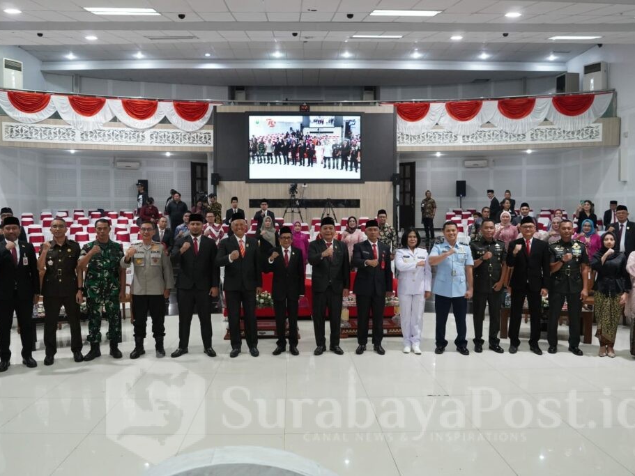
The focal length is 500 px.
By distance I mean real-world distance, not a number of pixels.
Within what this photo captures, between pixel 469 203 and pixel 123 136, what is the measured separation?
11.4m

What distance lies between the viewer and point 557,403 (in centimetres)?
415

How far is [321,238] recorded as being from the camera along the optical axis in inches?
227

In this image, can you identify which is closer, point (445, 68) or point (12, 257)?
point (12, 257)

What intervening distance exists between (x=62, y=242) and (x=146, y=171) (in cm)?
1233

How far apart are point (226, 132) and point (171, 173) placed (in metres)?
4.08

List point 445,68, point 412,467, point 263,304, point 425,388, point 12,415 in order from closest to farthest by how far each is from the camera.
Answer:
1. point 412,467
2. point 12,415
3. point 425,388
4. point 263,304
5. point 445,68

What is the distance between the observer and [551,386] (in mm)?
4591

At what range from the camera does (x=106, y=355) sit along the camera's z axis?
5516mm

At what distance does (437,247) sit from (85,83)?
623 inches

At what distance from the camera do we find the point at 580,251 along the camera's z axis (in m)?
5.70

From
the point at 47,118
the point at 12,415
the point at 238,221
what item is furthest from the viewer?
the point at 47,118

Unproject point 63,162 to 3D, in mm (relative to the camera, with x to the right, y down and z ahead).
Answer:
(-8289, -2460, 16138)

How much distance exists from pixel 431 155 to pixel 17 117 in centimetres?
1211

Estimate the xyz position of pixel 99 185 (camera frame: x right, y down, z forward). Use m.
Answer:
(-7.32, -1.75, 16.60)

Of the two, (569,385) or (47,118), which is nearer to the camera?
(569,385)

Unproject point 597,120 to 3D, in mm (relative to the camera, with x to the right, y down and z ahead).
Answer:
(7194, -3018, 13109)

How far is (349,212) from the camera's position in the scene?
14.3 m

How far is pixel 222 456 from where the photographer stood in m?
1.50

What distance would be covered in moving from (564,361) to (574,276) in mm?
954

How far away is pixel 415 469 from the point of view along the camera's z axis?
3.04m

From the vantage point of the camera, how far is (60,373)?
4.87 meters

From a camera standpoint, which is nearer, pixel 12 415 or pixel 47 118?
pixel 12 415
